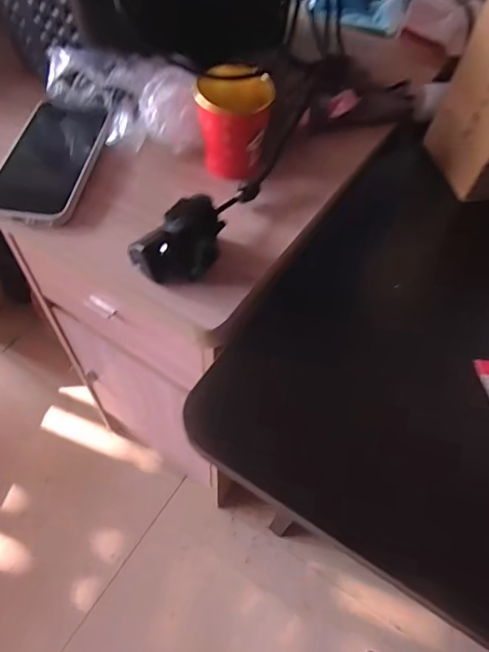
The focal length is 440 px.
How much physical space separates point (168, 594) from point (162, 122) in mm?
862

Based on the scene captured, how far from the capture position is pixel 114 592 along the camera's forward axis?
862 millimetres

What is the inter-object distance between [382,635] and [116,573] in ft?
1.797

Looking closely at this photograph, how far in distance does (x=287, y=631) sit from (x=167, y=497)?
1.150ft

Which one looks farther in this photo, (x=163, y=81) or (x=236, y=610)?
(x=236, y=610)

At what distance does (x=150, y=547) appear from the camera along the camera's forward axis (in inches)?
35.93

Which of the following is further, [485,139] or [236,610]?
[236,610]

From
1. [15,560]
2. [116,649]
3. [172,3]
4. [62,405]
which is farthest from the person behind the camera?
[62,405]

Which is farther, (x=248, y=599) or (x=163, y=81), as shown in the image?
(x=248, y=599)

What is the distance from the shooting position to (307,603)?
90.8cm

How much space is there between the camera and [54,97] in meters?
0.416

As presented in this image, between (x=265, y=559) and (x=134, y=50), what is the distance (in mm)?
928

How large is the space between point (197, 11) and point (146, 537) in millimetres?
915

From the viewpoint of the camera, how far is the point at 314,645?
0.867 meters

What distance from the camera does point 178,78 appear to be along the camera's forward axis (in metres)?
0.394

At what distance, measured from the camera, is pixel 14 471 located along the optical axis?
976mm

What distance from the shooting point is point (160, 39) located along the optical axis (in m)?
0.434

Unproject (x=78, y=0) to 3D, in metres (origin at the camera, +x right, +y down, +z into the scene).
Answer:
(-0.144, -0.282, 0.384)

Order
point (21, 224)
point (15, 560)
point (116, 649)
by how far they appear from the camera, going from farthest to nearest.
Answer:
1. point (15, 560)
2. point (116, 649)
3. point (21, 224)

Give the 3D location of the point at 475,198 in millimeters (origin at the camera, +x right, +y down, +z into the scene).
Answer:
(220, -121, 427)

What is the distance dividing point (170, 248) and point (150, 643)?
831 mm

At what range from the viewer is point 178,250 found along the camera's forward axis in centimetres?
32.0

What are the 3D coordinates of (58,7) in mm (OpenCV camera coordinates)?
(-166, -283, 394)
